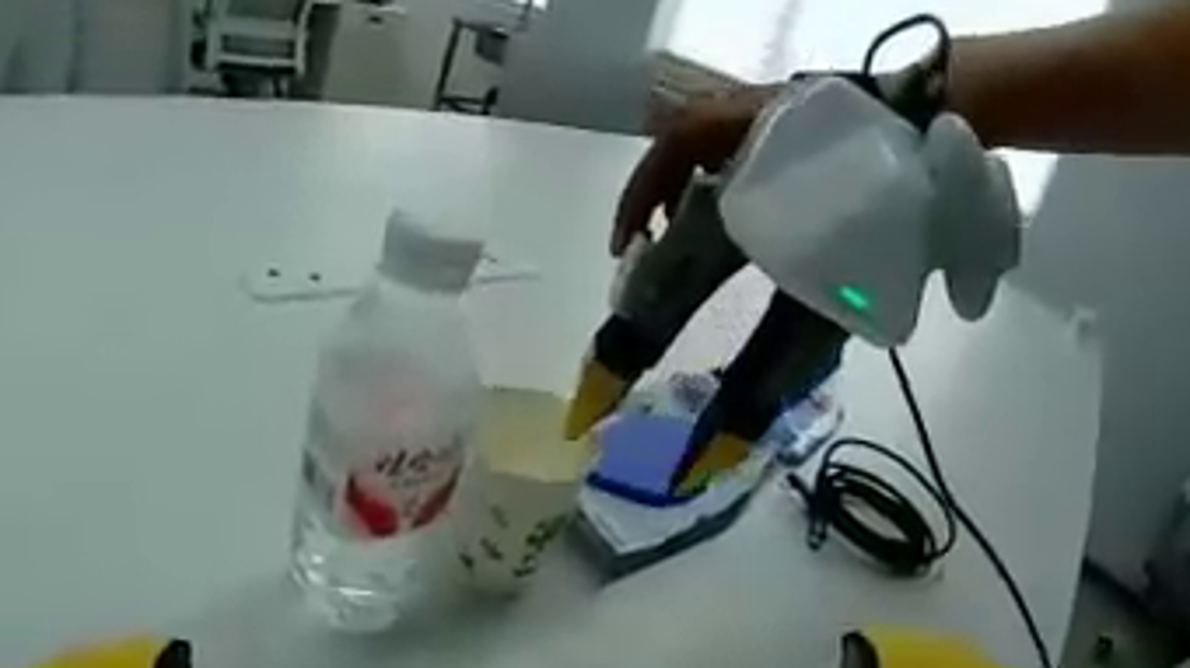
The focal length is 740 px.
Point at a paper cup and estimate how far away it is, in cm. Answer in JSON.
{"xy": [523, 470], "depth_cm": 29.5}
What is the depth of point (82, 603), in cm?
24.9
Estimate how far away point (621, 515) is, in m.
0.41
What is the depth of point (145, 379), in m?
0.39
